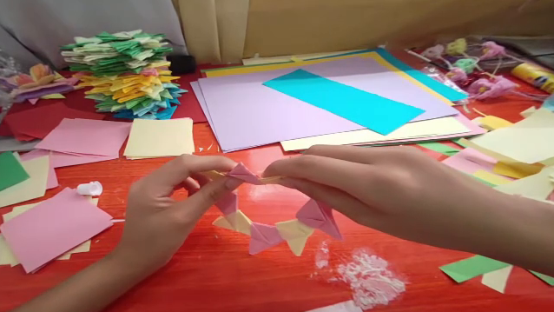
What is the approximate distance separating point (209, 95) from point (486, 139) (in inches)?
13.41

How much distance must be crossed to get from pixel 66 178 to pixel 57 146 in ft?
0.21

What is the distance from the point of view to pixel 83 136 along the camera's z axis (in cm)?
30.7

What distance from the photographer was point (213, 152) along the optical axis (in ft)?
1.04

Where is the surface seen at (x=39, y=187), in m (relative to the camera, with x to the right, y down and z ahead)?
(-0.250, 0.043, 0.249)

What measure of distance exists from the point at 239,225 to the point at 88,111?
0.31 meters

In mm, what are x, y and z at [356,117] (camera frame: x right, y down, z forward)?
(95, -62, 374)

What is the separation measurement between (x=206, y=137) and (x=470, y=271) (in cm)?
29.7

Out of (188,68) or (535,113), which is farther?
(188,68)

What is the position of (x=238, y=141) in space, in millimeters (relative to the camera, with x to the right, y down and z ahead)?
(-47, -22, 330)

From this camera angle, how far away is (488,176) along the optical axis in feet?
1.02

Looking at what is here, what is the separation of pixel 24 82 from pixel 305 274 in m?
0.49

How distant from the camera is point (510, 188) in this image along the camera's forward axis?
0.30 meters

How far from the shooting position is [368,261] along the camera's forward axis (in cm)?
22.5

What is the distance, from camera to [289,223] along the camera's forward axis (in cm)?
20.0

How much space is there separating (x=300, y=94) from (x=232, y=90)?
98 millimetres

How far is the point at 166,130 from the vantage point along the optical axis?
1.086 ft

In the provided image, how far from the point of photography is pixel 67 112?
34.2 cm

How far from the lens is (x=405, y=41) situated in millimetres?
558
